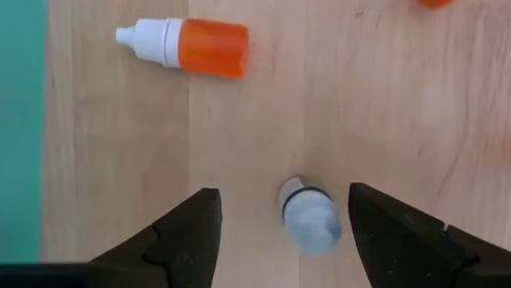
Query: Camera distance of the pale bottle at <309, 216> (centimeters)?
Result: 9.6 centimeters
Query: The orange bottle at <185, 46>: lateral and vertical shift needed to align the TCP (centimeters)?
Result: left: 3.5 centimeters, up: 4.5 centimeters
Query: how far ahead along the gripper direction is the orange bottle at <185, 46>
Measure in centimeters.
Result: 2.6 centimeters
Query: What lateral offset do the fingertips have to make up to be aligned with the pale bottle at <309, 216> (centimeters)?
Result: right: 0.6 centimeters
